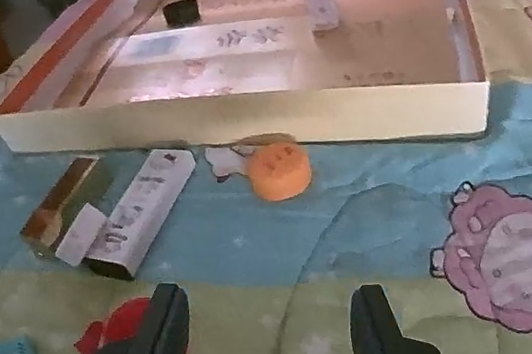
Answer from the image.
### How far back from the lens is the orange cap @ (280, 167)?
24.2 centimetres

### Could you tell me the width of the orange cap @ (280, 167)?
2.9 centimetres

